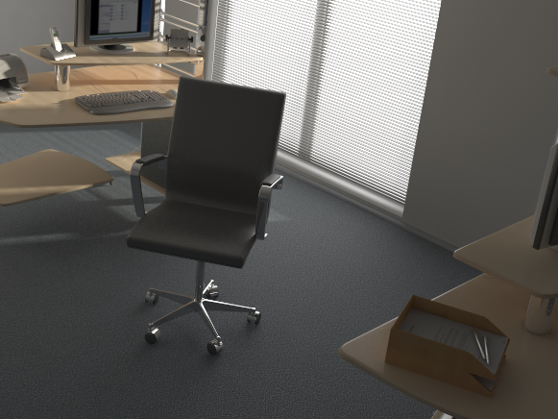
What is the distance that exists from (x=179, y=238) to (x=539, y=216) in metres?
1.43

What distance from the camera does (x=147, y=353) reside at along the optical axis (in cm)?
365

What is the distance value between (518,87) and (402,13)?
3.15ft

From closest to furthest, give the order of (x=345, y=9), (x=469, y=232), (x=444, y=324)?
(x=444, y=324)
(x=469, y=232)
(x=345, y=9)

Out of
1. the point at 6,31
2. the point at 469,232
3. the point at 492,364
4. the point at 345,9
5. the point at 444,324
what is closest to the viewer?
the point at 492,364

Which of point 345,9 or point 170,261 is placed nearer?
point 170,261

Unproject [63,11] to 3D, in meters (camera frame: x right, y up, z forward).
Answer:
(-1.57, 1.45, 6.16)

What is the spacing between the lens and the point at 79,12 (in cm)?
441

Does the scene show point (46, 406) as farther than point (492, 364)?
Yes

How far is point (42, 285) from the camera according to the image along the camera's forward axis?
13.3 feet

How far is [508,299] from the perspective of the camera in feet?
9.51

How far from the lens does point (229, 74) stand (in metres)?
6.05

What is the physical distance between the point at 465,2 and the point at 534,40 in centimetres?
45

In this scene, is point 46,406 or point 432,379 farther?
point 46,406

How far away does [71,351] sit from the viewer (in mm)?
3601

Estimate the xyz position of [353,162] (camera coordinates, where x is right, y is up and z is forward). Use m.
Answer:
(0.47, 0.30, 5.38)

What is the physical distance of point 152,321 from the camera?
153 inches

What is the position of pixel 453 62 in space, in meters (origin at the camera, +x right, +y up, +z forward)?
(0.95, 0.80, 4.62)

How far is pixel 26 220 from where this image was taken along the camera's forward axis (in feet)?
15.2

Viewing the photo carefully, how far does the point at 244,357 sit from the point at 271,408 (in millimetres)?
358

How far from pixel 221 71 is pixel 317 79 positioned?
942 millimetres

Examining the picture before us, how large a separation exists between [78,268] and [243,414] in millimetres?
1329

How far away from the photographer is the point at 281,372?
3633 millimetres
